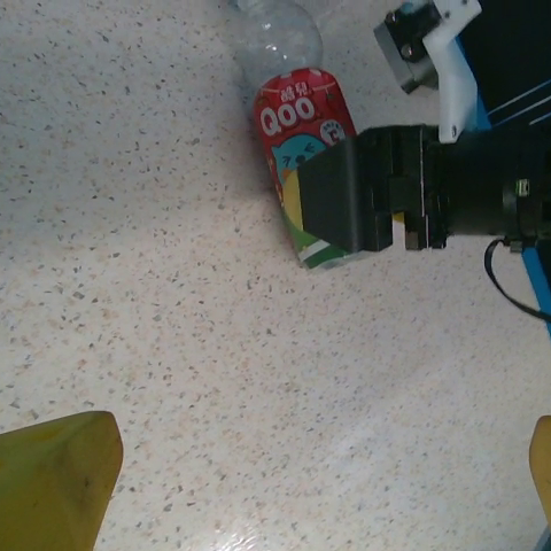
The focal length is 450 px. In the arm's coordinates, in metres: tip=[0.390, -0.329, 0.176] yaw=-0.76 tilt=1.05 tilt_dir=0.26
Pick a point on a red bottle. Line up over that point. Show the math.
Red bottle: at (301, 109)
Spot straight below the gripper: (95, 438)
Error right in the image: about 0.069 m
Error up in the image: about 0.190 m
Image right, in the arm's axes = (cos(yaw), sin(yaw)) = (cos(-0.76), sin(-0.76)) = (0.725, -0.689)
Image up, in the arm's axes = (-sin(yaw), cos(yaw)) = (0.689, 0.725)
Move = error right * image right + error up * image up = 0.069 * (0.725, -0.689) + 0.190 * (0.689, 0.725) = (0.181, 0.090) m
Target = tip + move = (0.390, -0.329) + (0.181, 0.090) = (0.571, -0.239) m
Length of the move = sqrt(0.181^2 + 0.090^2) = 0.202 m
Lined up before the move (within 0.02 m)? 0.202 >= 0.02, so no
